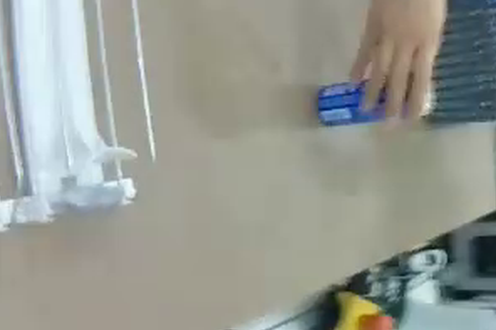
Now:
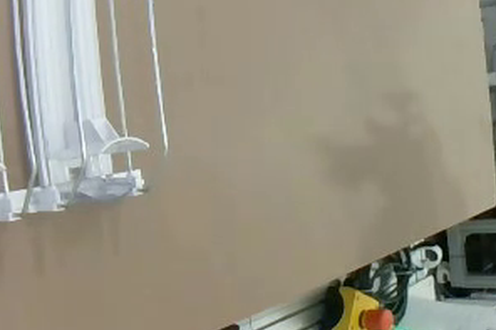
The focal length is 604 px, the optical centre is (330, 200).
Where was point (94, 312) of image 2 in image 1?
[84, 320]
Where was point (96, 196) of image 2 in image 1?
[86, 206]
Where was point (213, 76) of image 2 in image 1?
[203, 85]
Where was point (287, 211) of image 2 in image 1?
[279, 218]
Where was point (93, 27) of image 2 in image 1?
[80, 40]
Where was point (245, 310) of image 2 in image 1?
[237, 317]
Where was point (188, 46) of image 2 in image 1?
[177, 56]
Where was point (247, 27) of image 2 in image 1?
[237, 36]
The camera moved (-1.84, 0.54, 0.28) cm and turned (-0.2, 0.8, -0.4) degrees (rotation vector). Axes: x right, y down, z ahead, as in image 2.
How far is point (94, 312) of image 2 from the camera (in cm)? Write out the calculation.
Same point in image 1: (84, 320)
Lens distortion: too large to triangulate
Depth ≈ 46.1 cm
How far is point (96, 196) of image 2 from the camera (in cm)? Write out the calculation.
Same point in image 1: (86, 206)
Lens distortion: too large to triangulate
Depth ≈ 44.4 cm
